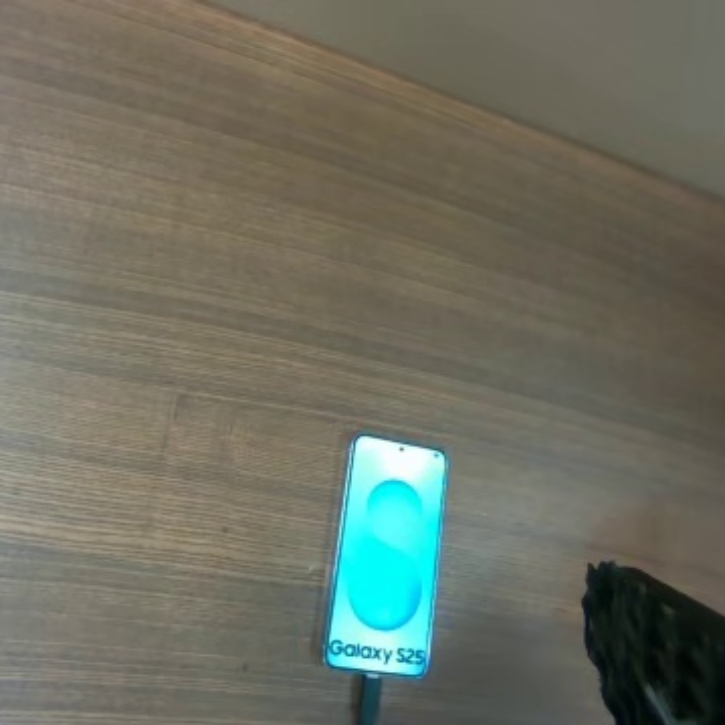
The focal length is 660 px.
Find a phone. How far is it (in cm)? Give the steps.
Location: (394, 497)
Endpoints: (374, 673), (400, 443)
Size in pixels = √((400 − 374)² + (673 − 443)²) = 231 px
Actual size ≈ 14.5 cm
Depth = focal length × actual size / size in pixels = 660 × 14.5 / 231 = 41.4 cm
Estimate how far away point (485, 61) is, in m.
0.49
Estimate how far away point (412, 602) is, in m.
0.42
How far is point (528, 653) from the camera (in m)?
0.45
